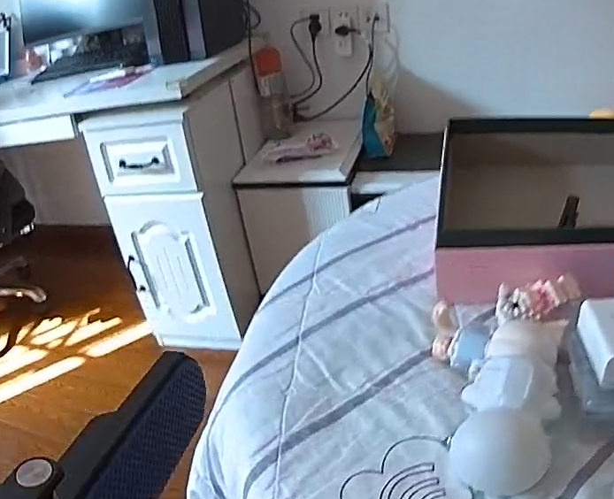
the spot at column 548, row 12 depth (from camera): 128 cm
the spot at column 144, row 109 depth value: 113 cm
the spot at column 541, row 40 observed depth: 132 cm
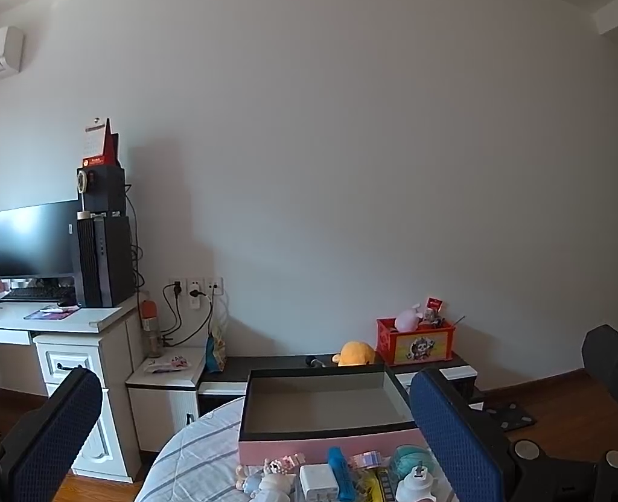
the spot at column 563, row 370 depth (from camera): 191 cm
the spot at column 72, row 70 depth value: 152 cm
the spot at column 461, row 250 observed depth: 178 cm
